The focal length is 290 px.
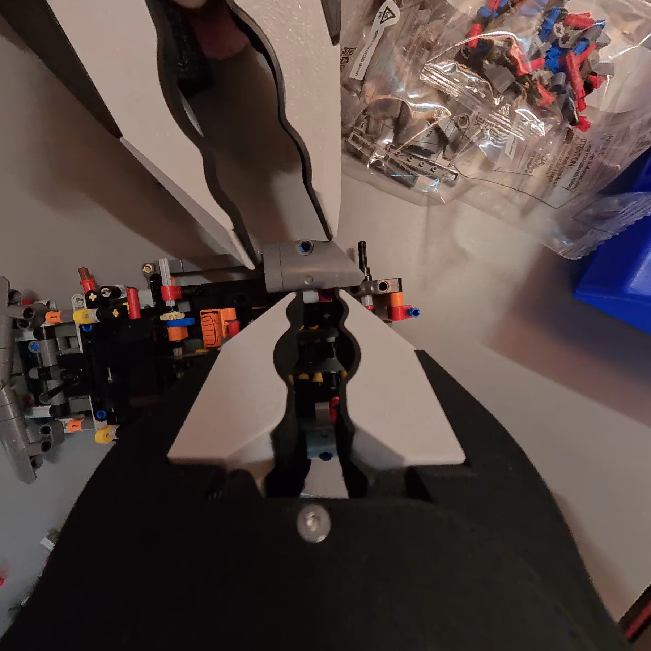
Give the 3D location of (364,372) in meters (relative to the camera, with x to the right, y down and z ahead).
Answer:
(0.011, 0.013, 0.086)

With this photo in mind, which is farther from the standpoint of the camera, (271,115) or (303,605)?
(271,115)

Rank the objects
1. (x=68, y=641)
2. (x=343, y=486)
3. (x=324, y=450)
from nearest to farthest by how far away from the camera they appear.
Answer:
(x=68, y=641) → (x=324, y=450) → (x=343, y=486)

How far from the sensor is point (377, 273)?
0.616 feet

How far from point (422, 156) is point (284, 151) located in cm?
8.3

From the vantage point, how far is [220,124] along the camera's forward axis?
0.172 m

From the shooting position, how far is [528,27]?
0.153m

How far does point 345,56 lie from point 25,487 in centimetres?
34.4

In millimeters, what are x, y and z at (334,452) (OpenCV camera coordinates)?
(4, 66, 155)

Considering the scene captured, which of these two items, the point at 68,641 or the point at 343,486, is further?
the point at 343,486

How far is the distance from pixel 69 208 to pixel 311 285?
0.548 ft

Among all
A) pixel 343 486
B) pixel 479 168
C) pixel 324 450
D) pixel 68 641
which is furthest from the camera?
pixel 343 486

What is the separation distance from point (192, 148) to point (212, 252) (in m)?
0.088

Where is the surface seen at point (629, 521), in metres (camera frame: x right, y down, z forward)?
(0.213, 0.137, 0.214)

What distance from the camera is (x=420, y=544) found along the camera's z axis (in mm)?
48

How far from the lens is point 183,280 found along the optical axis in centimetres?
18.1

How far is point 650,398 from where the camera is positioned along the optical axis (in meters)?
0.203

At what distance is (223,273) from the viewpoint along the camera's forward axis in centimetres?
17.9

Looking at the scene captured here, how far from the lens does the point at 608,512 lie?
21.3 cm

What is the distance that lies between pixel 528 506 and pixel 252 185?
7.51 inches

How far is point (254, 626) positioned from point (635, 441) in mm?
279

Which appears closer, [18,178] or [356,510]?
[356,510]

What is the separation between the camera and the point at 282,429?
2.77 inches
